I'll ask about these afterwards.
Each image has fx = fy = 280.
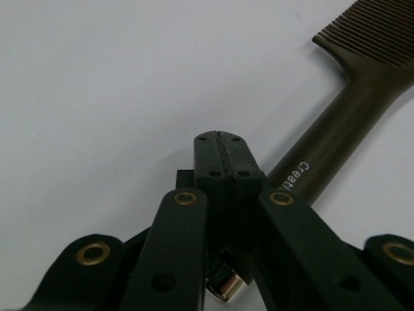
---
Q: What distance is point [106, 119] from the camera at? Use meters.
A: The depth is 0.13m.
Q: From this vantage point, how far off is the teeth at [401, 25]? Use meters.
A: It's about 0.13m away.
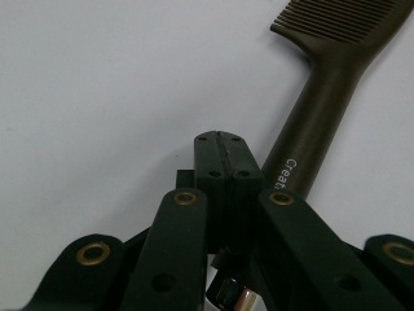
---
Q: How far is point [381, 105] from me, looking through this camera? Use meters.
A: The camera is 0.13m from point [381, 105].
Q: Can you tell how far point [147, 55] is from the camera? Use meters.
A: Looks like 0.14m.
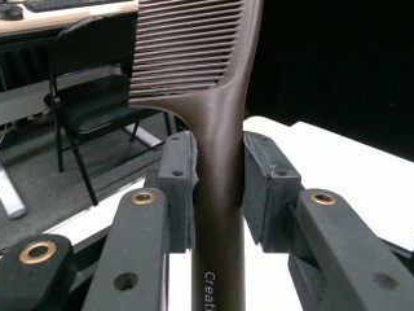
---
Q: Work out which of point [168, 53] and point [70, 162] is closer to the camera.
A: The nearer one is point [168, 53].
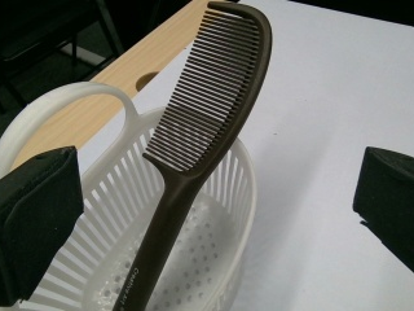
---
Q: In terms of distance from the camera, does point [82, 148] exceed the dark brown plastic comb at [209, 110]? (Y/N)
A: Y
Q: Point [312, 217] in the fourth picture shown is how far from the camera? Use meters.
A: The camera is 0.23m from point [312, 217] in the fourth picture shown.
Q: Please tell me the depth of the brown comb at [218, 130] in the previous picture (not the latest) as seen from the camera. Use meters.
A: The brown comb at [218, 130] in the previous picture (not the latest) sits about 0.10m away.
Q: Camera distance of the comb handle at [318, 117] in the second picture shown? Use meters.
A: I'd estimate 0.11m.
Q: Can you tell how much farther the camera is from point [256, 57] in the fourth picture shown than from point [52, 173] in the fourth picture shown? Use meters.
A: Something like 0.08m.
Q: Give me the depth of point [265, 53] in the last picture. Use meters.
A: Somewhere near 0.15m.
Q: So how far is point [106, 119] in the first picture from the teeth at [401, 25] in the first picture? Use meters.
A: That's roughly 0.15m.
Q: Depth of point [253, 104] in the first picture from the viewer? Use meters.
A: 0.13m or so.
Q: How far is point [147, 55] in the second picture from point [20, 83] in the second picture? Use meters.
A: Looks like 0.06m.
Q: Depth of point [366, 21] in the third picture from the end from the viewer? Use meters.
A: Roughly 0.13m from the viewpoint.
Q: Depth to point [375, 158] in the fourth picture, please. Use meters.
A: Estimated at 0.08m.
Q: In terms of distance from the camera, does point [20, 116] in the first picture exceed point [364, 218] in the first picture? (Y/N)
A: Y
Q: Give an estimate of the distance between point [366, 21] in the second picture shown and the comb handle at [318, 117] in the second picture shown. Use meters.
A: approx 0.06m
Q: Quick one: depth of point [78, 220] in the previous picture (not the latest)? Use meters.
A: It's about 0.38m away.
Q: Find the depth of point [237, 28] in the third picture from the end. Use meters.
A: Maybe 0.14m.
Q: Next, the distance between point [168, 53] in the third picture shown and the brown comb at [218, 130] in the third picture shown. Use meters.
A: Best guess: 0.04m.
